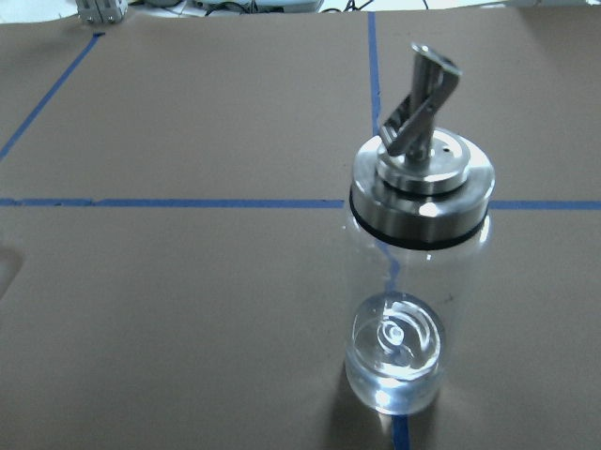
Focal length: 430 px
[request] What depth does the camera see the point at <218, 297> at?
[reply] approximately 323mm
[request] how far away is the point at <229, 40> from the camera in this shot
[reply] approximately 605mm
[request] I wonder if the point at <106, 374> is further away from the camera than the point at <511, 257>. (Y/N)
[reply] N
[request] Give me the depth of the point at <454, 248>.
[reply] approximately 155mm
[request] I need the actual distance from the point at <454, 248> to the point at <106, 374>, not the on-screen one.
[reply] approximately 243mm
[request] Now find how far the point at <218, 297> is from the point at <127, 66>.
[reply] approximately 401mm
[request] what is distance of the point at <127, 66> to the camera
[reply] approximately 574mm
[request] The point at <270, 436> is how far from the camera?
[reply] approximately 255mm
